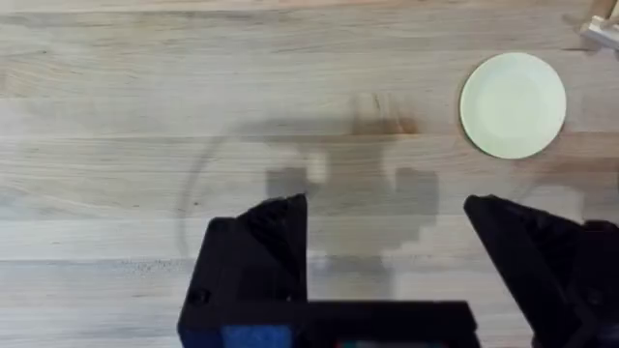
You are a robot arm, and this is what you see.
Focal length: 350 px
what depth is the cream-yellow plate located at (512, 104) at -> 15.2 inches
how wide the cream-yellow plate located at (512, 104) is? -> 4.6 inches
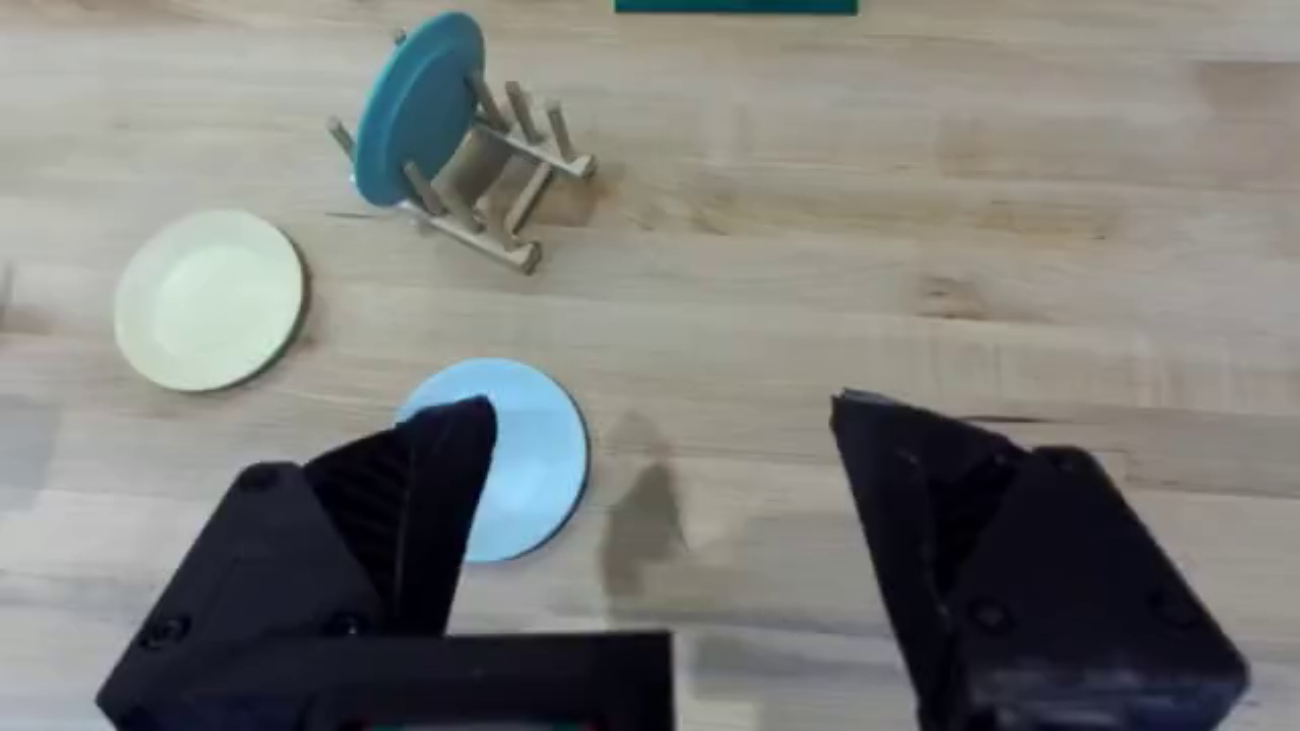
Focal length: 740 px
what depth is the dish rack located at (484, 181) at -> 18.5 inches
